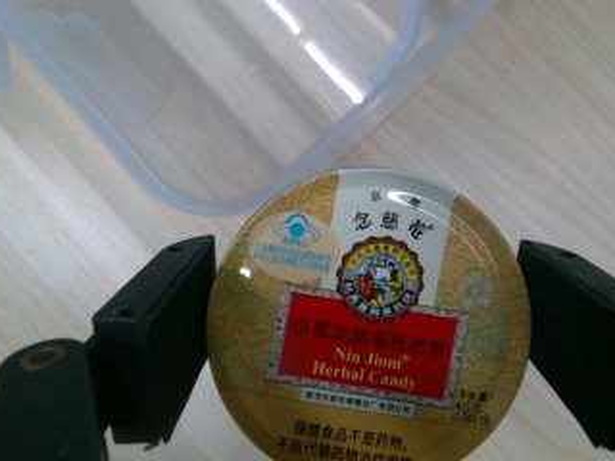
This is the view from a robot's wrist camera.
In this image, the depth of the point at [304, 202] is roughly eight centimetres.
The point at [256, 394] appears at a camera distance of eight centimetres.
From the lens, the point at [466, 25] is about twenty-five centimetres away.
